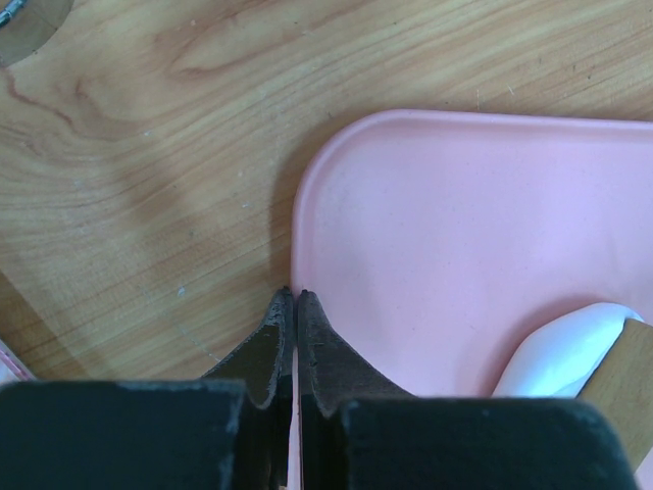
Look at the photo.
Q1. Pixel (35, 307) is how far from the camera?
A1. I'd say 5.1 inches.

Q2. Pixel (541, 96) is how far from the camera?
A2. I'd say 6.6 inches.

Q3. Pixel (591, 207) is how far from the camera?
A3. I'd say 7.2 inches.

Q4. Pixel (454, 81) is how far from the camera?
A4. I'd say 6.1 inches.

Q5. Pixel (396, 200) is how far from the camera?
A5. I'd say 6.2 inches.

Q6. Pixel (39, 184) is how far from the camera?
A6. I'd say 4.7 inches.

